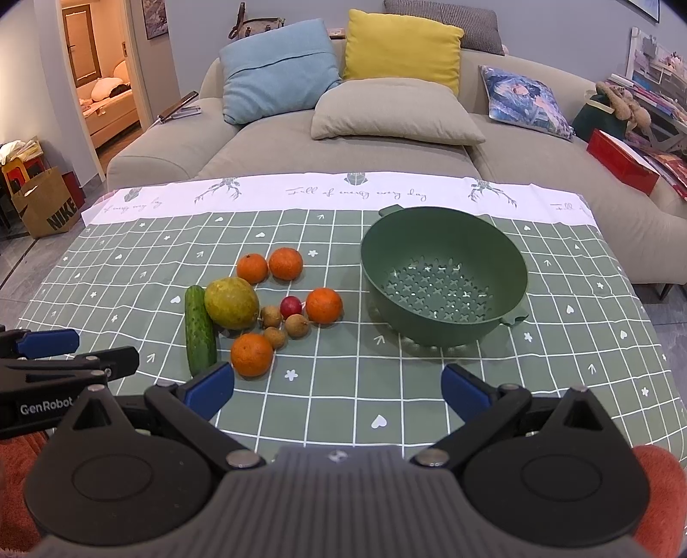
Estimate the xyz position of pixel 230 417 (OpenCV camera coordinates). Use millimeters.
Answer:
(-112, 133, 302)

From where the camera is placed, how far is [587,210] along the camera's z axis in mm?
548

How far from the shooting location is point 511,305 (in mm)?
312

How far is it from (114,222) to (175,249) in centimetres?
26.3

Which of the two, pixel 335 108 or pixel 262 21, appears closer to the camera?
pixel 335 108

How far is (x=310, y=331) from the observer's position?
1.234 ft

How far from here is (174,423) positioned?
64 millimetres

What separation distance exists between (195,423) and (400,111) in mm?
830

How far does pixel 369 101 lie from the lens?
2.461 ft

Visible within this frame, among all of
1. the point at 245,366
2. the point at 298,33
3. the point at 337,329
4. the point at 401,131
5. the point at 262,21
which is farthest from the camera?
the point at 262,21

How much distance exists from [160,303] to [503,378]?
0.456 meters

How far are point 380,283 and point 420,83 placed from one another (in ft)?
2.692

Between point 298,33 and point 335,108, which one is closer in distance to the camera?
point 335,108

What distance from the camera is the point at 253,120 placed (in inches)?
38.72

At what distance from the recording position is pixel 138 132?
2.762 m

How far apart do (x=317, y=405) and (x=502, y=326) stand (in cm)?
24.1

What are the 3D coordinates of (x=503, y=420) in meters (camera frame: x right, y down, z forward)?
(0.041, 0.033, 0.068)

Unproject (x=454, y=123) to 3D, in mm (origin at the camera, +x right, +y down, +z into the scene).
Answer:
(292, -417, 694)

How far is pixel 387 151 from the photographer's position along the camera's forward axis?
28.11 inches

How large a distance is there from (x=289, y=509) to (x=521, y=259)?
1.222 ft

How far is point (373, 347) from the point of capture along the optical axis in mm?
354

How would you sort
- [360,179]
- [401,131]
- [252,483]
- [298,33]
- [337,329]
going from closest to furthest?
1. [252,483]
2. [337,329]
3. [360,179]
4. [401,131]
5. [298,33]

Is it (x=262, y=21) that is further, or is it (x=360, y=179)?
(x=262, y=21)
